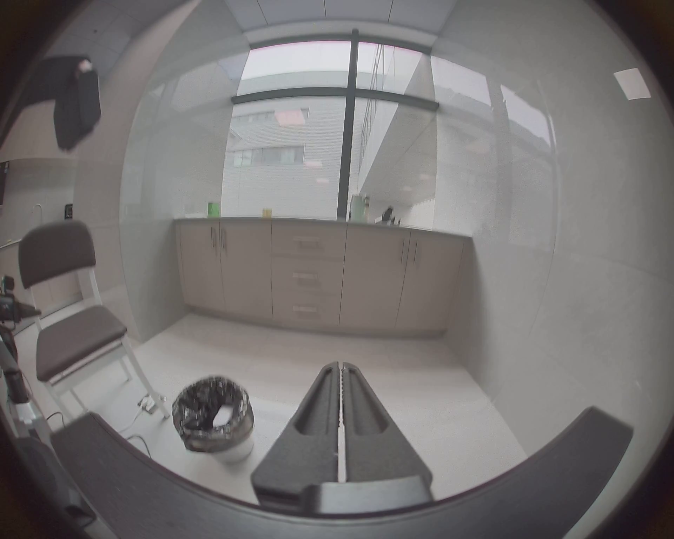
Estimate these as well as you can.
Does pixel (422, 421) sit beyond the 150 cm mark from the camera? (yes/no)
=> no
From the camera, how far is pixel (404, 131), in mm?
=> Pixel (404, 131) is at a depth of 1348 mm.
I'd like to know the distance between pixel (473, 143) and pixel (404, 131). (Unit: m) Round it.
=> The actual distance between pixel (473, 143) and pixel (404, 131) is close to 0.70 m.
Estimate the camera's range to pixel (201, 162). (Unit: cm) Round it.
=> Looking through the camera, pixel (201, 162) is about 115 cm away.
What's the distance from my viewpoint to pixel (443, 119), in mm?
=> From where the picture was taken, pixel (443, 119) is about 1153 mm away.
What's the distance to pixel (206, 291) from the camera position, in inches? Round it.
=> The z-distance from the camera to pixel (206, 291) is 46 in.
